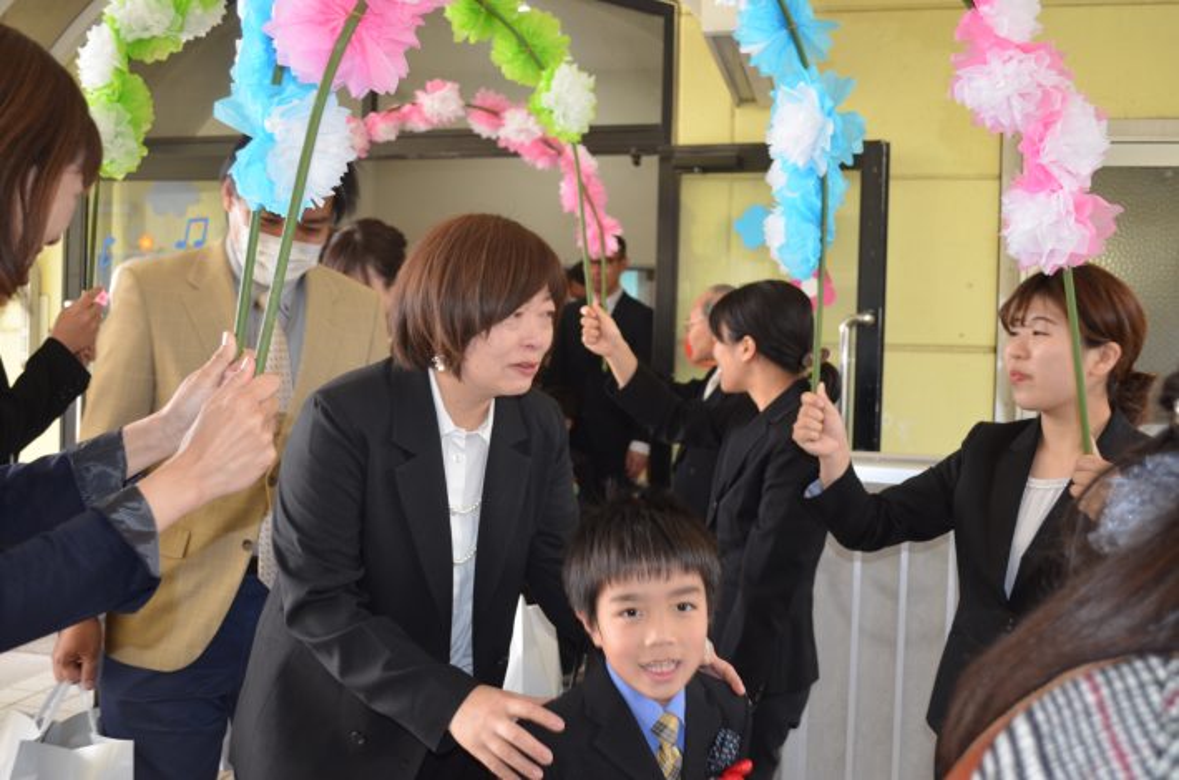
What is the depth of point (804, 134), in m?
1.988
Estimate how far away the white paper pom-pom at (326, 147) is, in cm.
139.9
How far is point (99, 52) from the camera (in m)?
1.997
